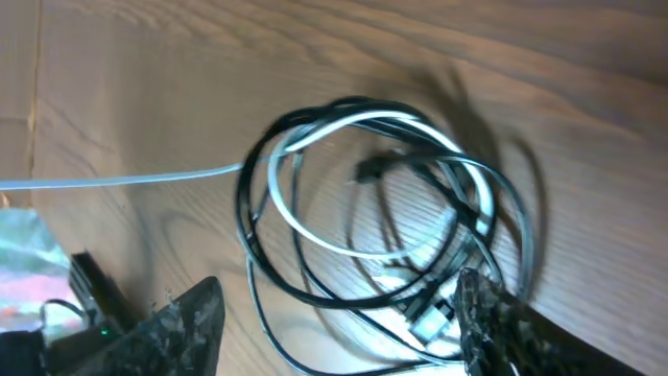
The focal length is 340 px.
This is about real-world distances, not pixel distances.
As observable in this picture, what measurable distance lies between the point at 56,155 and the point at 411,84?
29.06 inches

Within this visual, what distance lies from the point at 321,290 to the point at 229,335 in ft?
0.462

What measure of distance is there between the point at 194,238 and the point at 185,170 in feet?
0.248

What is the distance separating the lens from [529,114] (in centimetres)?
17.3

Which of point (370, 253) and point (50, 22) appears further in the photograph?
point (50, 22)

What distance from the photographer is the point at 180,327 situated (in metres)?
0.073

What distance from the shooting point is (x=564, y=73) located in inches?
6.44

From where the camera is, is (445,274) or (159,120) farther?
(159,120)

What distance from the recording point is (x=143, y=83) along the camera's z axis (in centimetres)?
42.6

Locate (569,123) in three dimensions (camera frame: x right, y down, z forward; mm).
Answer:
(116, -30, 163)

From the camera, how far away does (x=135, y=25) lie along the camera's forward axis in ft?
1.423

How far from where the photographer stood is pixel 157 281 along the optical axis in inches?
16.79

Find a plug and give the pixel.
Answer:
(428, 318)

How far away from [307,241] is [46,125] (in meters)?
0.730

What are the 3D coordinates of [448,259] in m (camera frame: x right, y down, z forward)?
(0.069, 0.043, 0.200)

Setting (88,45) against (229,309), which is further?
(88,45)

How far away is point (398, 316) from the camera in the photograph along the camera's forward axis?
223mm

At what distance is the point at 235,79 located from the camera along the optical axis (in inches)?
12.39
